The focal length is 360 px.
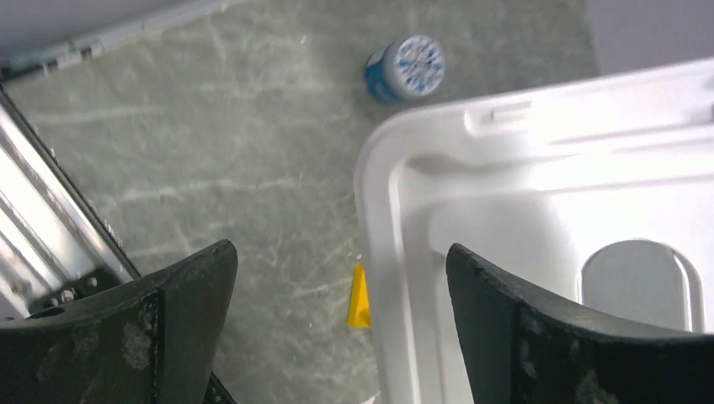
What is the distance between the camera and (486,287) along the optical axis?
10.2cm

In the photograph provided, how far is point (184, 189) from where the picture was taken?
36.6cm

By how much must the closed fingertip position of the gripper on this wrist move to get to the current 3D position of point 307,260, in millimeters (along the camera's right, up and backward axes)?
(-51, -49, -280)

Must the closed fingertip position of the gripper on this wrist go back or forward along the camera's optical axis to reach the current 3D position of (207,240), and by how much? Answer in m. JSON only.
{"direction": "forward", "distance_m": 0.233}

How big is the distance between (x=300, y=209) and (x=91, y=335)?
13.83 inches

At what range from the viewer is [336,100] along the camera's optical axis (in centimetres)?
41.5

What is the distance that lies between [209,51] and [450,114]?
0.308 m

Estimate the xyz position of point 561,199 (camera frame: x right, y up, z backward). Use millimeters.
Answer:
(86, 2, -151)

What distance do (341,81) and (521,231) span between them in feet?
1.027

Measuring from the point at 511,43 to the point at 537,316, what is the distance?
0.525 metres

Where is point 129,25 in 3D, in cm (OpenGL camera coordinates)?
(-20.8, 16.4, -33.0)

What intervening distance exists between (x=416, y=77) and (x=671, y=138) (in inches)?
10.52

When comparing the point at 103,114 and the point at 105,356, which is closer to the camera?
the point at 105,356

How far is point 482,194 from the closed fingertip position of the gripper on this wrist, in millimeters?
63

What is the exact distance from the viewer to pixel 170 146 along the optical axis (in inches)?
14.00

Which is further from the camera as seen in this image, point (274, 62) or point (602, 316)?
point (274, 62)

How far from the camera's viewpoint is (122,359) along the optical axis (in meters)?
0.076

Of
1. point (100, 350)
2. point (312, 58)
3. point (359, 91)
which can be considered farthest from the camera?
point (359, 91)

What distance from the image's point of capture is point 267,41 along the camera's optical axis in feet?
1.235

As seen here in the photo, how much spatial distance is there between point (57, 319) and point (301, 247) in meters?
0.359

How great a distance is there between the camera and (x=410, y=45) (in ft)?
1.196

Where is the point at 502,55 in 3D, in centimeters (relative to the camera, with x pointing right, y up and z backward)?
(20.1, 20.6, -49.8)

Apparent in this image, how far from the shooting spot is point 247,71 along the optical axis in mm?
373

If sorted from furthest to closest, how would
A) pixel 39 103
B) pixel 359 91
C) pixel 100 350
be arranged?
pixel 359 91 → pixel 39 103 → pixel 100 350

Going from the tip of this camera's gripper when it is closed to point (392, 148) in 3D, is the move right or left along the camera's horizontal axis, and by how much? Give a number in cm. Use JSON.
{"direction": "right", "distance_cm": 2.0}

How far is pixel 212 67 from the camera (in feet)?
1.182
